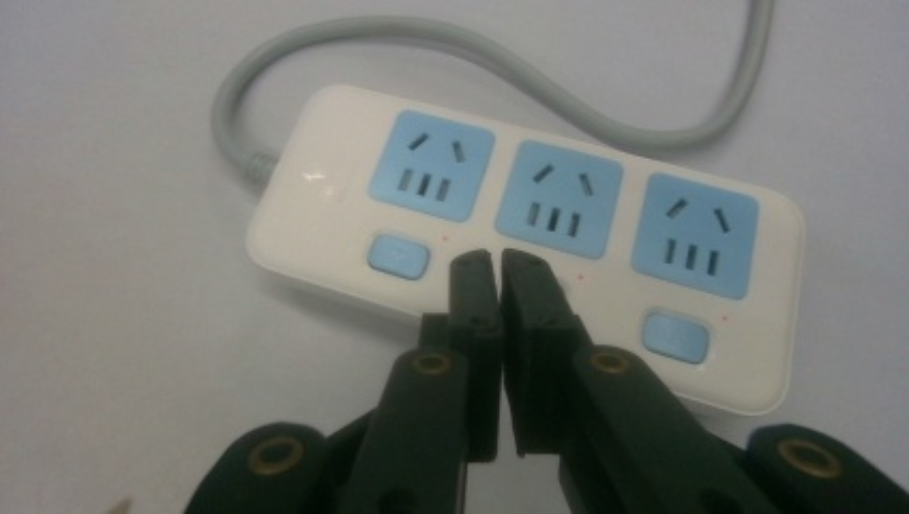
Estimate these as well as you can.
The small blue switch button at pixel (399, 255) sits 14 centimeters from the camera.
Physically, the small blue switch button at pixel (399, 255) is about 2 centimeters in length.
The estimated depth of the white power strip from the camera is 15 centimeters.
